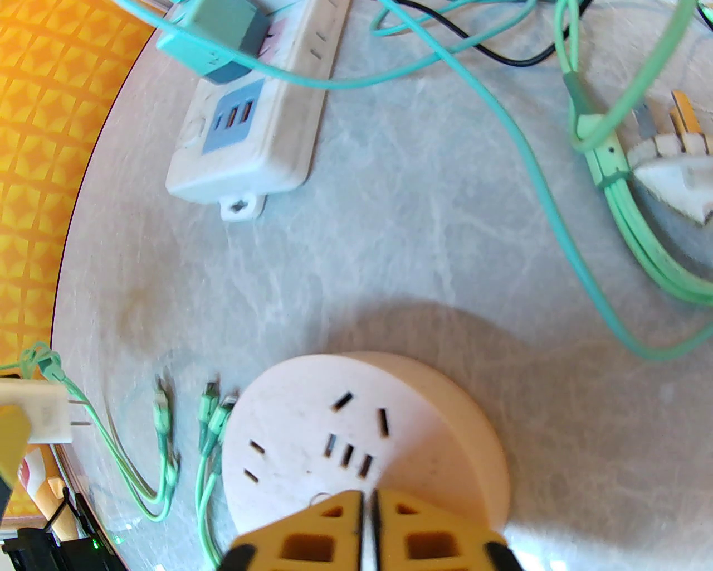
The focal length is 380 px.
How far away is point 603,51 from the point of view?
0.09 m

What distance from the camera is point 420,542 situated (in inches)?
2.56

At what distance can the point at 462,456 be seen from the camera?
8.3 centimetres

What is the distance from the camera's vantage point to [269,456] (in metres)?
0.11

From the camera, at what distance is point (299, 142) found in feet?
0.47

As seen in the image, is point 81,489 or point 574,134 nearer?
point 574,134

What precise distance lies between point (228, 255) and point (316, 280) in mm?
59

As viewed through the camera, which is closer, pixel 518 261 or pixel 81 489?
pixel 518 261

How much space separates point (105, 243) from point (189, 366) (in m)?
0.20

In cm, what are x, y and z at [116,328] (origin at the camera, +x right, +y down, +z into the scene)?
(-19.2, 2.0, 25.1)

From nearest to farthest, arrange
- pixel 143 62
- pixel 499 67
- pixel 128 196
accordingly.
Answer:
1. pixel 499 67
2. pixel 128 196
3. pixel 143 62

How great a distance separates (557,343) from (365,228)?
0.08 metres

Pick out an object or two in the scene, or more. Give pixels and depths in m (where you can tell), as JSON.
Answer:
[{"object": "power strip", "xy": [250, 139], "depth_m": 0.133}, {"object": "cables", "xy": [628, 222]}, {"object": "round socket", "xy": [362, 441], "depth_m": 0.097}]

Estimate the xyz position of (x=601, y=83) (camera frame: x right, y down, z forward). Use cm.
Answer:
(8.9, -7.9, 9.2)

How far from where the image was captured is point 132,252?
0.805 feet

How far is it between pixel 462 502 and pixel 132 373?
24.1 cm

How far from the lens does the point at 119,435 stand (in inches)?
9.55

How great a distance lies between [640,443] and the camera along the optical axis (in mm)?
80
